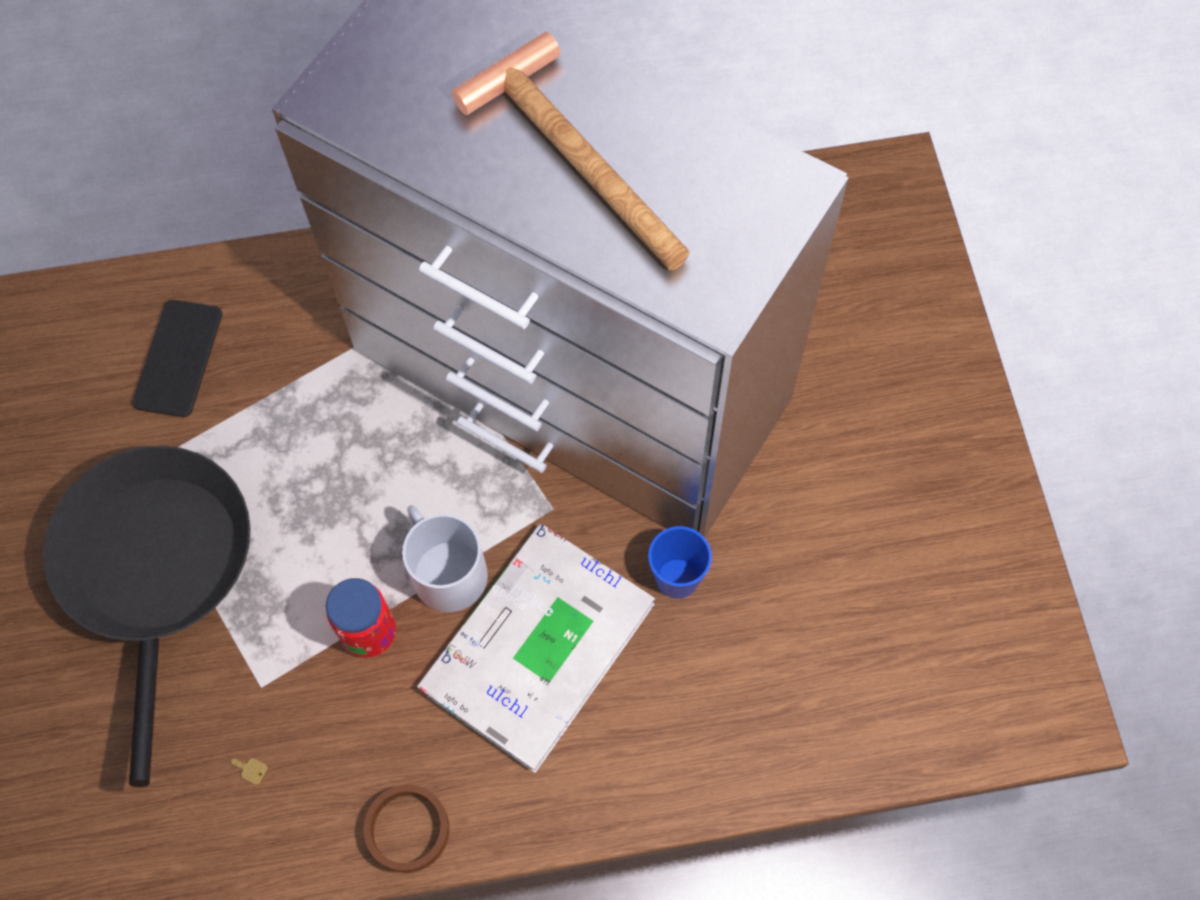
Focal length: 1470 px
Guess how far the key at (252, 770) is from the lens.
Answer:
1.64 metres.
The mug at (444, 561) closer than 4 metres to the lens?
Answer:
Yes.
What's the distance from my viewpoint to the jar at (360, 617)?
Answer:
1.60 metres.
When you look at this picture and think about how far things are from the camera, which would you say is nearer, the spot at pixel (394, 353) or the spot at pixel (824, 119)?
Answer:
The spot at pixel (394, 353).
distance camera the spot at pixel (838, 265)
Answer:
1.89 metres.
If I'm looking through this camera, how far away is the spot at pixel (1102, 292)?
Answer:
2.66 metres.
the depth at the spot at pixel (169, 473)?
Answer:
1.78 metres.
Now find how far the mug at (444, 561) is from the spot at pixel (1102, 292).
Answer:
1.49 metres.
